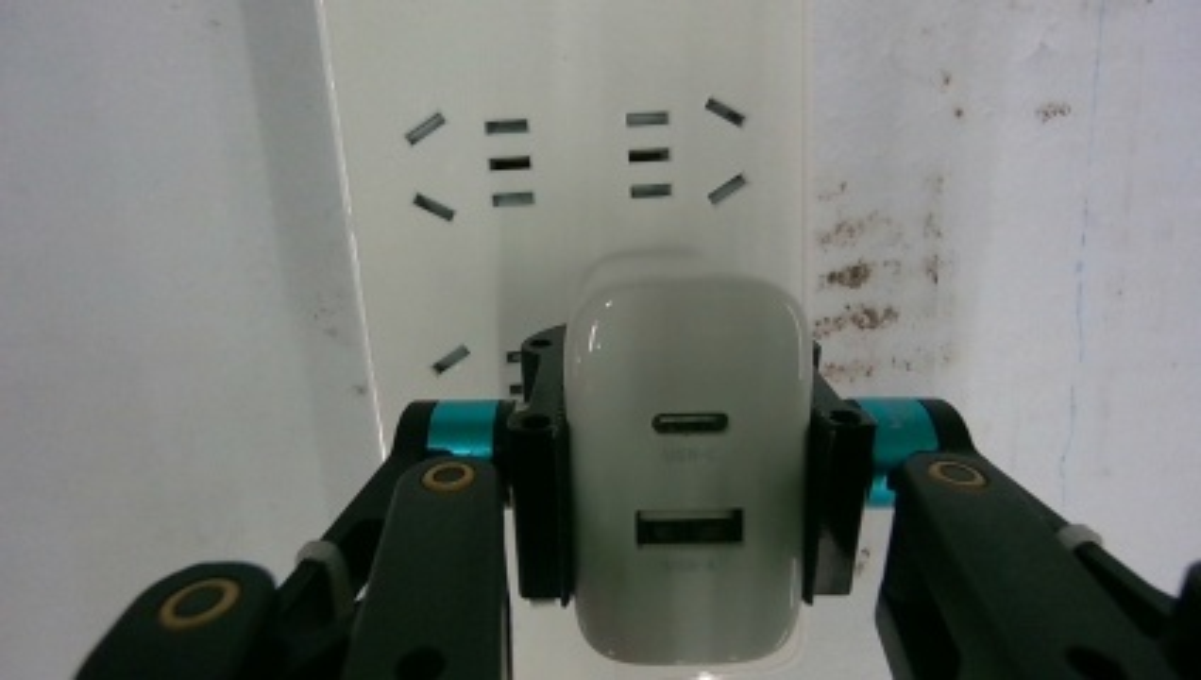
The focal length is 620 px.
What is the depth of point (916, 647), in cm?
6.7
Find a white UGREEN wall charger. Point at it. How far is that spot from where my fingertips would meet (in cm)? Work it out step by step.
Where the fingertips would meet: at (648, 375), depth ≈ 11.2 cm
White UGREEN wall charger: at (689, 369), depth ≈ 7.5 cm
Forward = object depth - fingertip depth = 7.5 - 11.2 = -3.7 cm
Right of the fingertips ≈ 0.2 cm
Down from the fingertips ≈ -0.3 cm
Distance = √(forward² + right² + down²) = √((-3.7)² + 0.2² + (-0.3)²) = 3.7 cm
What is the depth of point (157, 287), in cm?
13.8
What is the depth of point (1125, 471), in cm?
16.5
